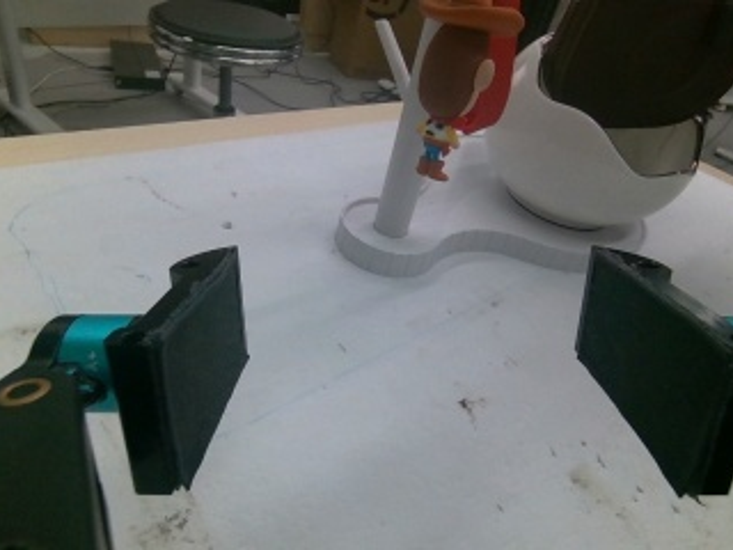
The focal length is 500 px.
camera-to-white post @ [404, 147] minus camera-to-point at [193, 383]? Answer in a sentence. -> From the camera, the white post @ [404, 147] is more distant than the point at [193, 383] by 169 mm.
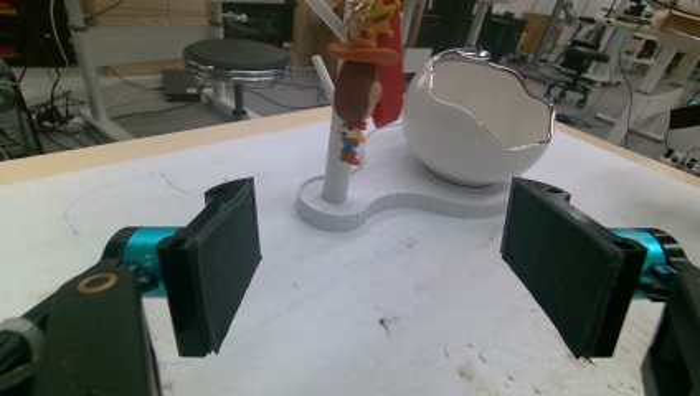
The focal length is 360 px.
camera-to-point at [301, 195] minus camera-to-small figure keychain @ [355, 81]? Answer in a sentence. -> From the camera, the point at [301, 195] is more distant than the small figure keychain @ [355, 81] by 88 mm.
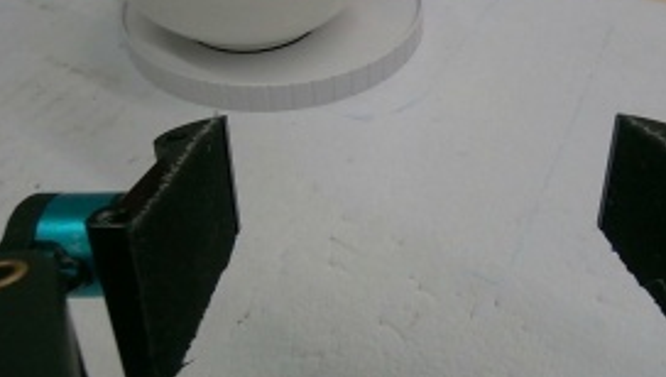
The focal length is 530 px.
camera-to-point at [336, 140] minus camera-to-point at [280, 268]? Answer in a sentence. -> From the camera, the point at [336, 140] is more distant than the point at [280, 268] by 44 mm.
